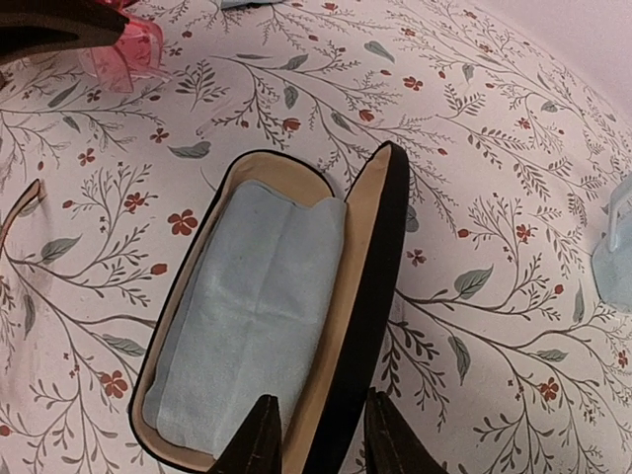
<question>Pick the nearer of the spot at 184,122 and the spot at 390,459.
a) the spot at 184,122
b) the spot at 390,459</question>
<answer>b</answer>
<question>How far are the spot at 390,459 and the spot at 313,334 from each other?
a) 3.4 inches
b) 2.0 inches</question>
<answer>a</answer>
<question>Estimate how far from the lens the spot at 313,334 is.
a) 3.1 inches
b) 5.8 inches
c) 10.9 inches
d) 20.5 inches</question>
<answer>b</answer>
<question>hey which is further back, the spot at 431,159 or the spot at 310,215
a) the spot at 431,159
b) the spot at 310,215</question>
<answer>a</answer>
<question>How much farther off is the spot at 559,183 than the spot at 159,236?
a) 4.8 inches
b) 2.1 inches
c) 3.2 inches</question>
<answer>b</answer>
